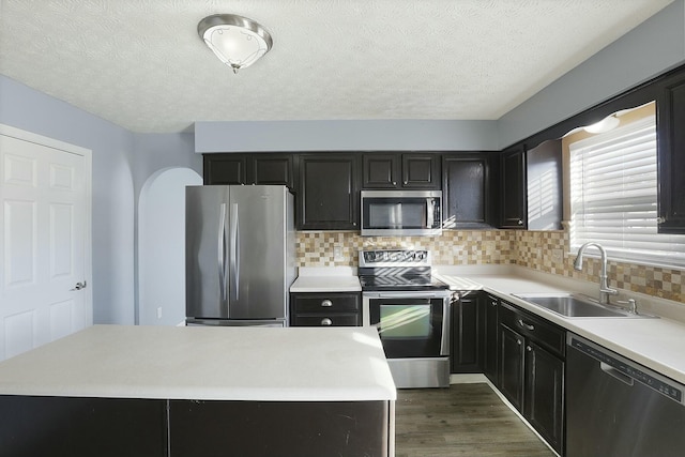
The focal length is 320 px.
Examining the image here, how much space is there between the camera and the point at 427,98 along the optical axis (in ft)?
8.16

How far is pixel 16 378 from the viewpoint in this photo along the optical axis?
102cm

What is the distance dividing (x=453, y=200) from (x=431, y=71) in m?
1.36

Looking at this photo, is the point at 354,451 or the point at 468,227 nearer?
the point at 354,451

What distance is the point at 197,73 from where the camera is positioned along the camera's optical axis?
80.0 inches

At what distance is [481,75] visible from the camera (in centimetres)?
209

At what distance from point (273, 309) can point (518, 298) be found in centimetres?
184

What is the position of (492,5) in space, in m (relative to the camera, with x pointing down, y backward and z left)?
(-1.00, -1.43, -0.68)

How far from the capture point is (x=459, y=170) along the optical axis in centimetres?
305

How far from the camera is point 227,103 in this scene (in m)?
2.52

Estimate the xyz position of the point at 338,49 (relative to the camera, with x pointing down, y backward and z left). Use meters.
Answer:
(-0.99, -1.75, 0.02)

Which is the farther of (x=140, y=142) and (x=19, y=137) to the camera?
(x=140, y=142)

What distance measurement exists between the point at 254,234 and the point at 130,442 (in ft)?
5.34

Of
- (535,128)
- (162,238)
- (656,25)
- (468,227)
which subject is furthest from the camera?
(162,238)

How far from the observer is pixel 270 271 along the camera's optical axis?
253cm

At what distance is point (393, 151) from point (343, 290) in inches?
54.6

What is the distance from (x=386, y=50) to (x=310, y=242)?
2.00 metres

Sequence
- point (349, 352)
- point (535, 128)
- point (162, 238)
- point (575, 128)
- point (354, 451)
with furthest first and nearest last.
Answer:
point (162, 238), point (535, 128), point (575, 128), point (349, 352), point (354, 451)

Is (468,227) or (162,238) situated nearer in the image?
(468,227)

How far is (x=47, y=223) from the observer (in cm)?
244

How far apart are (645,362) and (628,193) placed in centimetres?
132

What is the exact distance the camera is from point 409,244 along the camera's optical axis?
3307 mm

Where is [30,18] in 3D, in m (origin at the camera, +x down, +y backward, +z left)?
(-1.00, -1.51, 1.49)
